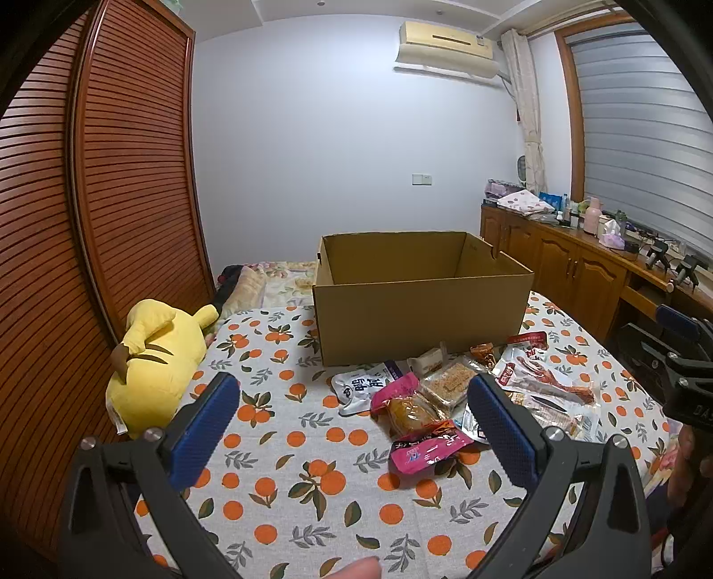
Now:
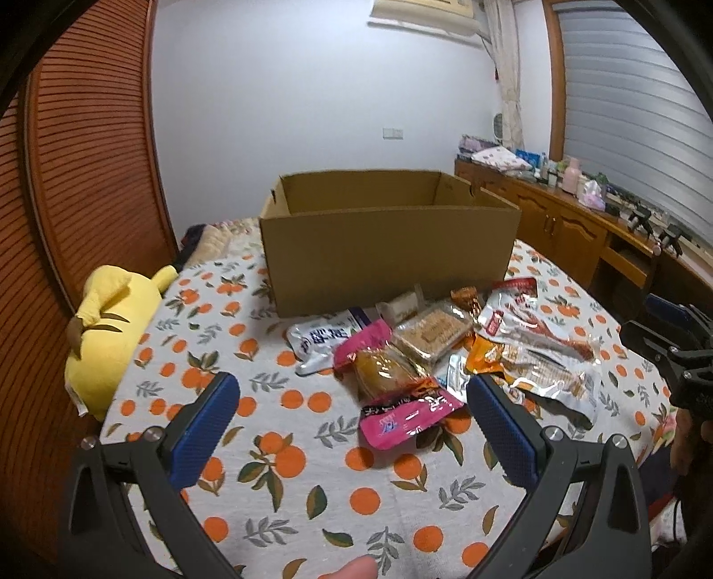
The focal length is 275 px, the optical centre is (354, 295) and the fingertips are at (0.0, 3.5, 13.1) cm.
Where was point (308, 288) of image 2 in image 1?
[350, 343]
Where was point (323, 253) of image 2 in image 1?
[365, 316]
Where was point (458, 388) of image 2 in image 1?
[471, 429]
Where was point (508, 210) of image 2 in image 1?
[522, 275]
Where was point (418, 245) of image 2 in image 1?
[444, 309]
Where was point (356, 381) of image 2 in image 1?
[389, 422]
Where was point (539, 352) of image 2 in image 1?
[543, 398]
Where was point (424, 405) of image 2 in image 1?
[442, 441]
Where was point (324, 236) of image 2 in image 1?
[366, 303]
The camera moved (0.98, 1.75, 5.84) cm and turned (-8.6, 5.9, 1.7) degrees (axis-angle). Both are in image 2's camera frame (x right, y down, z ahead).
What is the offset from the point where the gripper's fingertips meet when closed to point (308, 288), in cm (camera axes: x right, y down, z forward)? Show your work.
Match in image 1: (350, 343)
Lens distortion: small
Without the rotation = (350, 343) rotated by (8.6, -5.9, -1.7) degrees = (323, 302)
Parallax in x = 323 - 308 = 15 px
Pixels from centre = 323 - 354 = -31 px
Depth = (focal length · move right - pixels from centre · move ahead) / parallax = (275 · 0.98 - (-31) · 5.84) / 15 = (269.5 - (-181.04)) / 15 = 450.54 / 15 = 30.0 cm
Right of the camera = (x - centre x) · depth / focal length = (308 - 354) · 30.0 / 275 = -5.0 cm
Down from the camera = (y - centre y) · depth / focal length = (288 - 295) · 30.0 / 275 = -0.8 cm
Offset = (right, down, depth) - fingertips = (-5.0, -0.8, 30.0) - (0.0, 3.5, 13.1) = (-5.0, -4.3, 16.9) cm
Would closing now pinch that exact spot? no
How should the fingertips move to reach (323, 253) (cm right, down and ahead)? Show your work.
Match in image 1: (365, 316)
Lens distortion: small
Without the rotation = (365, 316) rotated by (8.6, -5.9, -1.7) degrees = (337, 275)
Parallax in y = 275 - 253 = 22 px
Pixels from centre = 275 - 295 = -20 px
Depth = (focal length · move down - pixels from centre · move ahead) / parallax = (275 · 1.75 - (-20) · 5.84) / 22 = (481.25 - (-116.8)) / 22 = 598.05 / 22 = 27.2 cm
Right of the camera = (x - centre x) · depth / focal length = (323 - 354) · 27.2 / 275 = -3.1 cm
Down from the camera = (y - centre y) · depth / focal length = (253 - 295) · 27.2 / 275 = -4.2 cm
Offset = (right, down, depth) - fingertips = (-3.1, -4.2, 27.2) - (0.0, 3.5, 13.1) = (-3.1, -7.7, 14.1) cm
Would closing now pinch that exact spot? no
